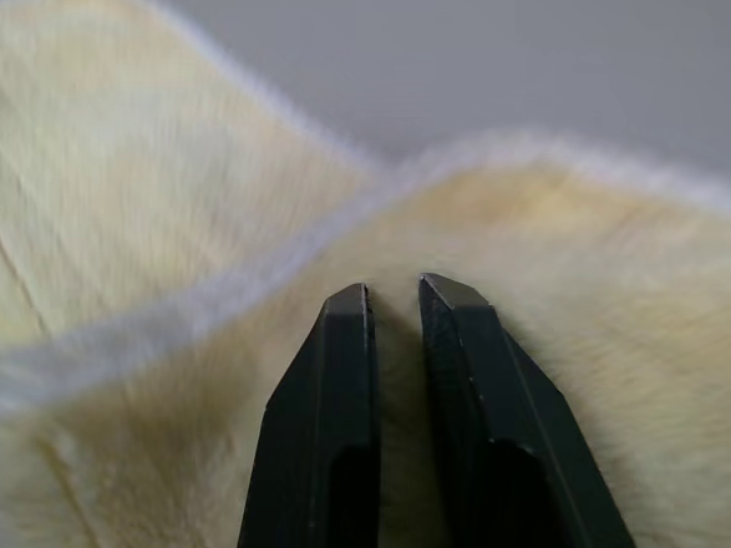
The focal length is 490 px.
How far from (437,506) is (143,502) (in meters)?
0.046

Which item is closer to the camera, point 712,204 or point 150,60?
point 712,204

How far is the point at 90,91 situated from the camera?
16.2 cm

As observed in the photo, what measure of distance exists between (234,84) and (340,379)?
0.126 m

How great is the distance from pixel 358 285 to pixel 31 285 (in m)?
0.081

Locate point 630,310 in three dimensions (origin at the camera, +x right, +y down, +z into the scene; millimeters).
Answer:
(48, 7, 91)

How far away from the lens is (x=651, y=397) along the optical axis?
82 millimetres

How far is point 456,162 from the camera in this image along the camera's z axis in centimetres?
11.7

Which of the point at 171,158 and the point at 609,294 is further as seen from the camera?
the point at 171,158

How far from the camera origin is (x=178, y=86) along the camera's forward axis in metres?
0.160

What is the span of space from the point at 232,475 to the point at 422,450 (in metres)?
0.031

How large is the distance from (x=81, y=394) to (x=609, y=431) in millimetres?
90

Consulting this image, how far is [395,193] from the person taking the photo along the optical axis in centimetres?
11.8

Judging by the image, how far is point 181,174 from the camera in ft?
0.435

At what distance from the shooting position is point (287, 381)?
70mm

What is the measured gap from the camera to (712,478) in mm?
74

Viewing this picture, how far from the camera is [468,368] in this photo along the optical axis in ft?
0.224

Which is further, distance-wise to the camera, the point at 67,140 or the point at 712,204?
the point at 67,140

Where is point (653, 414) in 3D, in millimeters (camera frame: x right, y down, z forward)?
(46, 22, 80)

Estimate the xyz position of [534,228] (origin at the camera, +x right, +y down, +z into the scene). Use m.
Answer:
(0.036, -0.010, 0.105)
